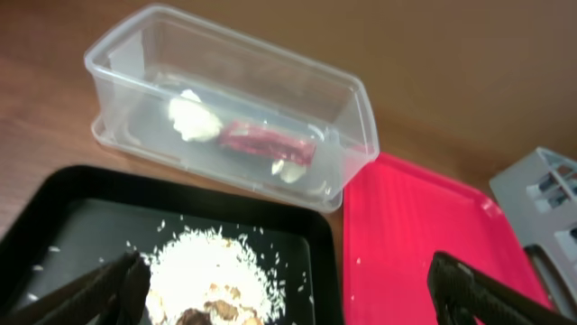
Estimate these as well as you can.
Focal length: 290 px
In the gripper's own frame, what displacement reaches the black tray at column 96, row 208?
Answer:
Left by 18.6 centimetres / down by 9.1 centimetres / forward by 16.2 centimetres.
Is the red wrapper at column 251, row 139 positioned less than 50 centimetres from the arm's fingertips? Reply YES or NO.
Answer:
YES.
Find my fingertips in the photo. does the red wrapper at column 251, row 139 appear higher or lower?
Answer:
Higher.
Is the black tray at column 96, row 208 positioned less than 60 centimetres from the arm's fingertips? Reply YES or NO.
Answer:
YES.
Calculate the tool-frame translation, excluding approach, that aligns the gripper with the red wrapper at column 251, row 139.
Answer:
Left by 4.1 centimetres / down by 4.4 centimetres.
